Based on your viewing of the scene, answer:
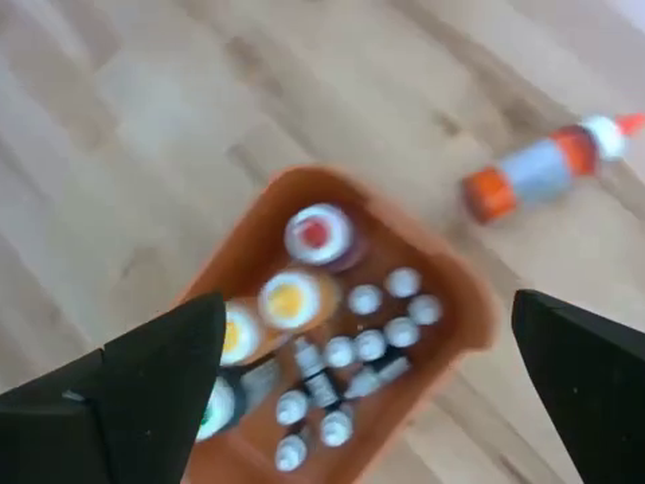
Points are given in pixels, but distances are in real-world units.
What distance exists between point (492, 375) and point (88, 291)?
0.30 meters

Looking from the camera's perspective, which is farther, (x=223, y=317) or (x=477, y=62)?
(x=477, y=62)

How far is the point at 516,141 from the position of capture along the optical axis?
29.3cm

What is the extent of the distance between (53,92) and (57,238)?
12.0 cm

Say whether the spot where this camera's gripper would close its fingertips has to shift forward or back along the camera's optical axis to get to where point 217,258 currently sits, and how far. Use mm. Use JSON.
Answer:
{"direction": "forward", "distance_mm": 132}

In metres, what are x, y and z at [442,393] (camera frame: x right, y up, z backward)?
(0.081, -0.101, -0.289)

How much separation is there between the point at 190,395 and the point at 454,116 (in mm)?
273

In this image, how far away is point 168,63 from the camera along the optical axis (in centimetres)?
34.5

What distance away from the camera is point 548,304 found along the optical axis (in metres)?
0.10

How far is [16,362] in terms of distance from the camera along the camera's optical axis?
0.35m

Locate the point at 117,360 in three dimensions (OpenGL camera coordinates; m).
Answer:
(-0.032, -0.019, -0.070)

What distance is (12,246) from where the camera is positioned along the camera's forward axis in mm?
355

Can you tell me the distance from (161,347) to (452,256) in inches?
6.74

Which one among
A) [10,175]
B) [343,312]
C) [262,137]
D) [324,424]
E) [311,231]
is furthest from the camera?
[10,175]

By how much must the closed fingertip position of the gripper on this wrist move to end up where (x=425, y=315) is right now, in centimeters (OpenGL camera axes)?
(4.5, -2.4, -14.4)

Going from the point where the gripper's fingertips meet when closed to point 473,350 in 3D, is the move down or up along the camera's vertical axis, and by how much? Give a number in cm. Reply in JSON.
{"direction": "down", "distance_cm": 3.8}

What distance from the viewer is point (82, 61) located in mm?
358

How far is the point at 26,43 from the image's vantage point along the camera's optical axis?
369mm

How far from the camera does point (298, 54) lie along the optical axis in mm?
326

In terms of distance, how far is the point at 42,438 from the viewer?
0.05 metres

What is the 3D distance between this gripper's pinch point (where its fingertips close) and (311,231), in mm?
107

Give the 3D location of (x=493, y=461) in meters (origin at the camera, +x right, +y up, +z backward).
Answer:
(0.112, -0.143, -0.280)

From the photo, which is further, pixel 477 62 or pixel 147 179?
pixel 147 179

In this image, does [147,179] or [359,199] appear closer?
[359,199]

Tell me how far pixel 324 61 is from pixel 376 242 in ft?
0.47

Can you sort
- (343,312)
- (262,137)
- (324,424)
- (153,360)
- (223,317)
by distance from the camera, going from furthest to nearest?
(262,137) > (343,312) > (324,424) > (223,317) > (153,360)

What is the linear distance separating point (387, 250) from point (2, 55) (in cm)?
35.9
